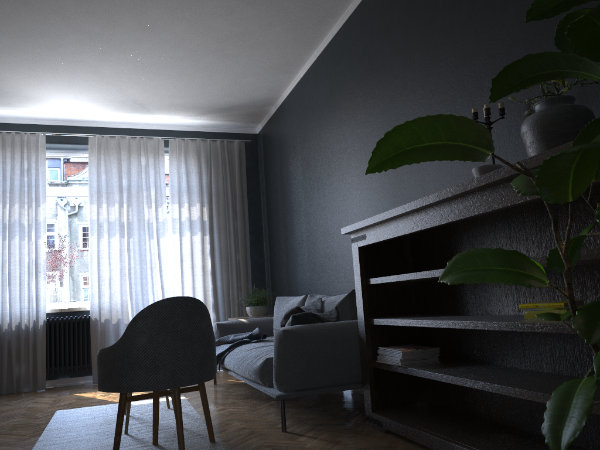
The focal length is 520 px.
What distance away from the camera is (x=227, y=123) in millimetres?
6494

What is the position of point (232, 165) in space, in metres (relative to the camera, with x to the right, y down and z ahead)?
(-0.84, -0.85, 6.48)

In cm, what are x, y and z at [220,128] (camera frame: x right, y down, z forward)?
(-102, -134, 663)

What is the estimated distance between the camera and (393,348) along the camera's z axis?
2.85 metres

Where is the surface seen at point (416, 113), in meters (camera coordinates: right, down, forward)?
(0.73, -0.75, 3.23)

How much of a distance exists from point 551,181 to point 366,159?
3022mm

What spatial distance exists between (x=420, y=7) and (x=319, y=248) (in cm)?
233

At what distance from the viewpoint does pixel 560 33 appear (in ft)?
4.54

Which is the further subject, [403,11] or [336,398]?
[336,398]

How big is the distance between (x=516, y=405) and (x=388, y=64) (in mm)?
2295

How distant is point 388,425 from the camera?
2.79 m

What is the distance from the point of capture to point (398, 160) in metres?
1.17

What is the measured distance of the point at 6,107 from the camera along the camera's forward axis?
5549 millimetres

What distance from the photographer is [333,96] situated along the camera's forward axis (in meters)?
4.45

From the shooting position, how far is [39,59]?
457cm

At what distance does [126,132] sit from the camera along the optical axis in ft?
20.5

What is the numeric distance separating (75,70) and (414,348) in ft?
13.1

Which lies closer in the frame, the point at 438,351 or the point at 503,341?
the point at 503,341

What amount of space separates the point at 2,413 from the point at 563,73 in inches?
183

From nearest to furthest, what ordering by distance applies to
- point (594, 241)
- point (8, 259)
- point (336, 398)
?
point (594, 241) → point (336, 398) → point (8, 259)

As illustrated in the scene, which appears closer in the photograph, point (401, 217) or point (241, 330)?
point (401, 217)

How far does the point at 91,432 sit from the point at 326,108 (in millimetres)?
3127

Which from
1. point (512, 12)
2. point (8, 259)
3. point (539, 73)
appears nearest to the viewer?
point (539, 73)
